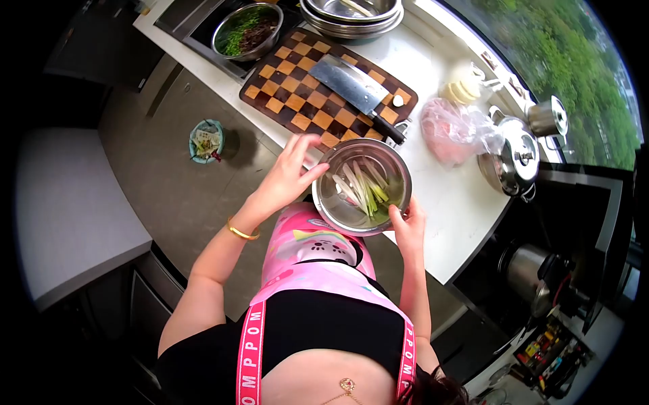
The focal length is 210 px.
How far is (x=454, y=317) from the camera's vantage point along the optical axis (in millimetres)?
1226

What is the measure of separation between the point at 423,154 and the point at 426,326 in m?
0.441

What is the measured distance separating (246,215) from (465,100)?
585mm

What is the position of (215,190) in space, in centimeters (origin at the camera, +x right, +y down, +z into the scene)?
(-77.5, -3.3, 120.7)

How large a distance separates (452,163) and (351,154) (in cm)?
29.8

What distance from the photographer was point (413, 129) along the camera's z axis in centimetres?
52.8

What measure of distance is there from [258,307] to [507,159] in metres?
0.612

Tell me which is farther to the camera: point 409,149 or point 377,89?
point 409,149

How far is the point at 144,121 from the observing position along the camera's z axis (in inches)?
39.53

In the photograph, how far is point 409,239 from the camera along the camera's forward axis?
32.9 centimetres

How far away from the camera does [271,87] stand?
0.494 meters

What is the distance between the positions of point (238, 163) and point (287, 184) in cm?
106.6

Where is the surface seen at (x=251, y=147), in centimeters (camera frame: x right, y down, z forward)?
(-52.5, -31.0, 122.9)

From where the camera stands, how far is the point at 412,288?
336 mm

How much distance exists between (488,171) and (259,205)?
1.981ft

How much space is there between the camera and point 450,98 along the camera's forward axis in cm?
45.2

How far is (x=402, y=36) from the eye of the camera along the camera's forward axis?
0.535 metres

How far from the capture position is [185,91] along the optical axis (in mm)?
1042

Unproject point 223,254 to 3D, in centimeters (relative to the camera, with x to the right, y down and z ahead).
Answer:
(-17.9, 9.6, 29.6)
